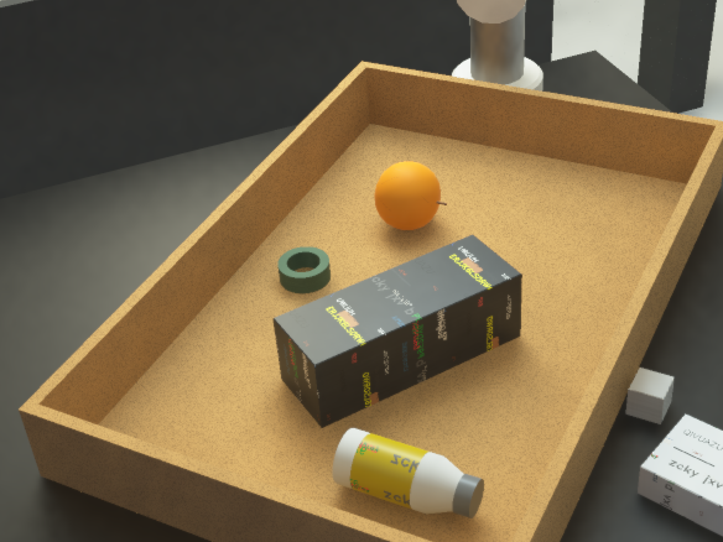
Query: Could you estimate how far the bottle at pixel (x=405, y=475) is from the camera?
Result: approx. 86.1 cm
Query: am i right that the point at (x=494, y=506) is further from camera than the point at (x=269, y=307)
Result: no
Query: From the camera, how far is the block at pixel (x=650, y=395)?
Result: approx. 93.2 cm
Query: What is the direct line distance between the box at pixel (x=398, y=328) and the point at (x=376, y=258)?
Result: approx. 20.2 cm
